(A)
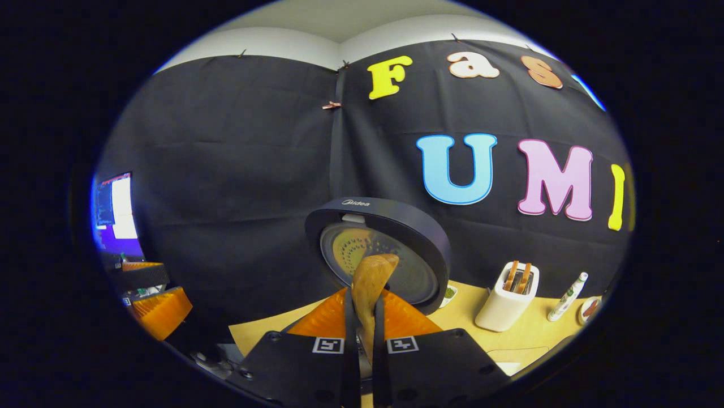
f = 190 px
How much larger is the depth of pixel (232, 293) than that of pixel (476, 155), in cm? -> approximately 20.8 cm
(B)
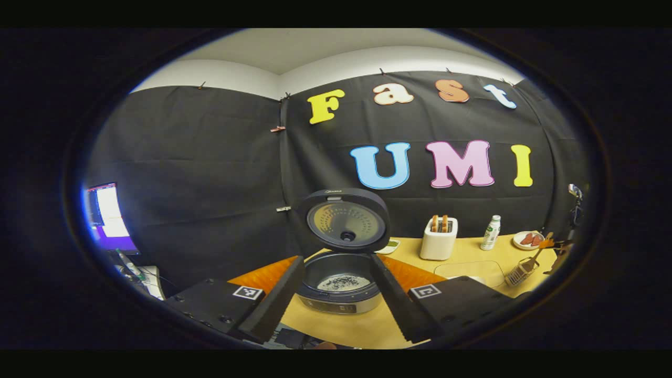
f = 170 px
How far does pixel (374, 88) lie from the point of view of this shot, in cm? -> approximately 82.7 cm
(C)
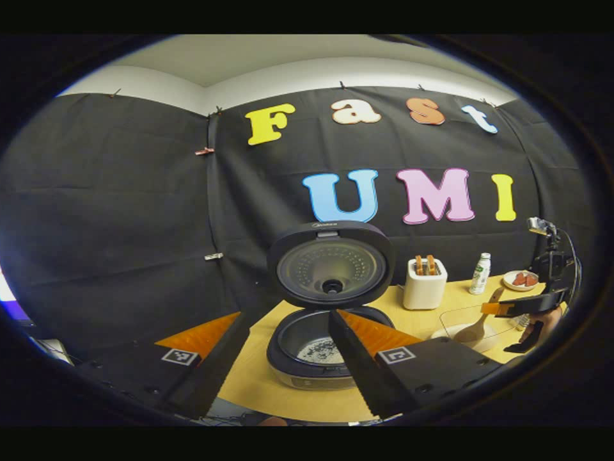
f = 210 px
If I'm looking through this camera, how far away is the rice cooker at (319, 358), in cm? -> approximately 35.0 cm
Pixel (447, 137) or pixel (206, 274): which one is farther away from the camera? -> pixel (206, 274)
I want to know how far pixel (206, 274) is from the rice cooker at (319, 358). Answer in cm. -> approximately 83.0 cm
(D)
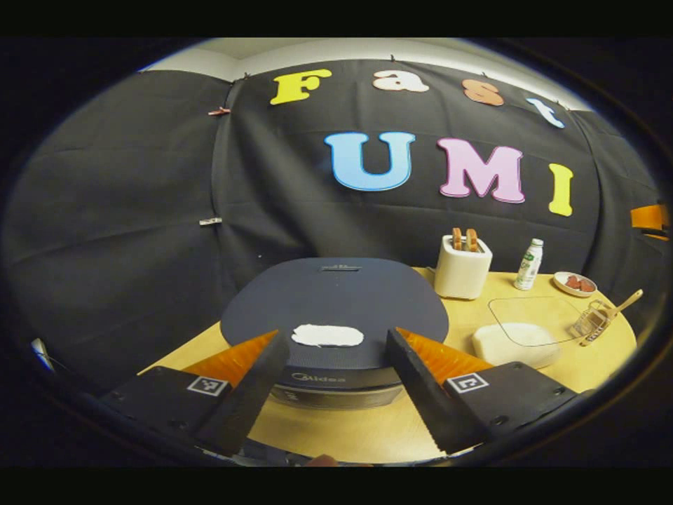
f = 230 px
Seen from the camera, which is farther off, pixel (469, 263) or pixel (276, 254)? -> pixel (276, 254)
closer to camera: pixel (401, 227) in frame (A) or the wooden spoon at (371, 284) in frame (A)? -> the wooden spoon at (371, 284) in frame (A)
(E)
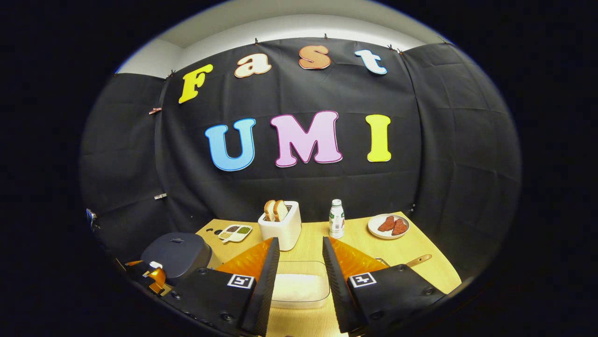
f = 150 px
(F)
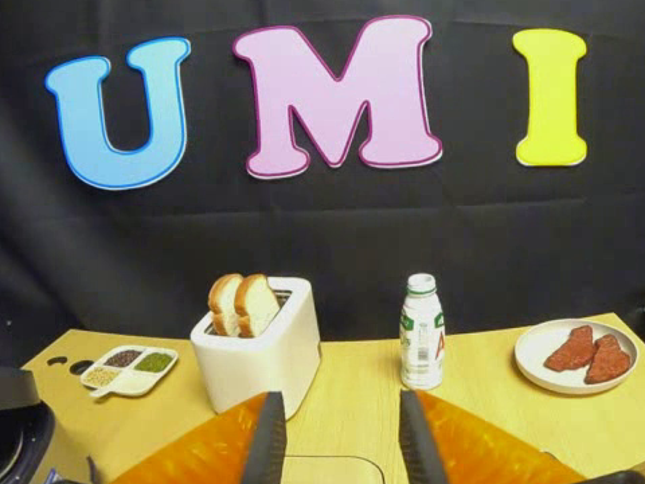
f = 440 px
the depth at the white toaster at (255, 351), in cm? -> approximately 50.7 cm
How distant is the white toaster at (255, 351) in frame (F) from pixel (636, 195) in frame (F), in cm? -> approximately 85.7 cm
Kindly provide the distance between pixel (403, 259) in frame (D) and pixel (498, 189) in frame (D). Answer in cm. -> approximately 49.2 cm
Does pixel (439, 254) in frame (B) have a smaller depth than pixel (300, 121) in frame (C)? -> yes
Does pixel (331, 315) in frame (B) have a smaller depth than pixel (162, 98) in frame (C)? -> yes
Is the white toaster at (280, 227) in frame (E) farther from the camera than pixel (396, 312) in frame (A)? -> yes
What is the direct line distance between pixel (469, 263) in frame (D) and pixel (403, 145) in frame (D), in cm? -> approximately 52.4 cm
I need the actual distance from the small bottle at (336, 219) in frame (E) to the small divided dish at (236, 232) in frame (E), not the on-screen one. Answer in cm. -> approximately 48.8 cm
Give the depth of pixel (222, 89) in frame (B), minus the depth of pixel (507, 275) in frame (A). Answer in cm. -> 39.0 cm
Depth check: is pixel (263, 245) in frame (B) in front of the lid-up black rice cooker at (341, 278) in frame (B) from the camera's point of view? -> no
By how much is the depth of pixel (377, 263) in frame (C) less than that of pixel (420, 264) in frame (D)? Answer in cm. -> 44.7 cm
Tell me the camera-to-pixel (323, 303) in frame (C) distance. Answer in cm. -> approximately 42.6 cm
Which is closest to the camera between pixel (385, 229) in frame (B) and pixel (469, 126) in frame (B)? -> pixel (385, 229) in frame (B)
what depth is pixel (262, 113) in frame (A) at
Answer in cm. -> approximately 79.5 cm
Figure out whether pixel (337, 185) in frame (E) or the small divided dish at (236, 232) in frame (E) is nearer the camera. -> the small divided dish at (236, 232) in frame (E)
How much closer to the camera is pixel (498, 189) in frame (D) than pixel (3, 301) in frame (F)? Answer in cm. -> 17.2 cm
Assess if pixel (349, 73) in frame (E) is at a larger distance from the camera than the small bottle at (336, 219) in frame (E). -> yes
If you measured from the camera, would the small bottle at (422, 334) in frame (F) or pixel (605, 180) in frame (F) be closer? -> the small bottle at (422, 334) in frame (F)
